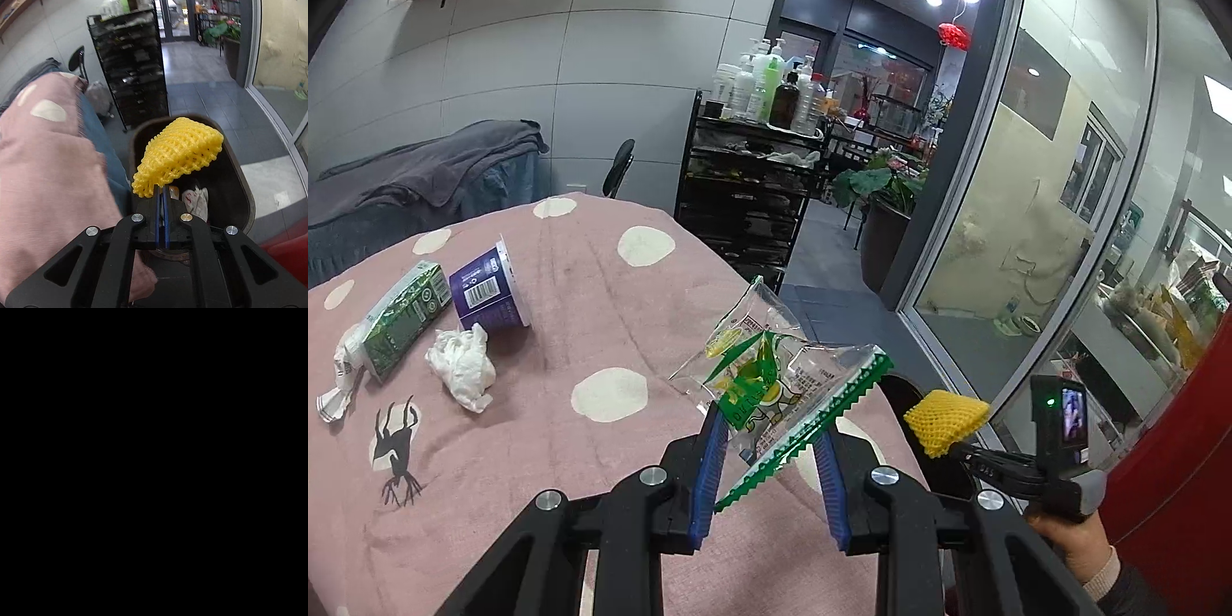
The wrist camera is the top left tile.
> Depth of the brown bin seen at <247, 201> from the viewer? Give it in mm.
203
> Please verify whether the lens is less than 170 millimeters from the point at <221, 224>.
Nope.
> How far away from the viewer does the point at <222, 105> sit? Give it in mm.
1099
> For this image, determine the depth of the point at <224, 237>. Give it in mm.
61
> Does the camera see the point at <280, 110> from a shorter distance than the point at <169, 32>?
Yep.
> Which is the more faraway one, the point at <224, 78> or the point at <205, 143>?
point at <224, 78>
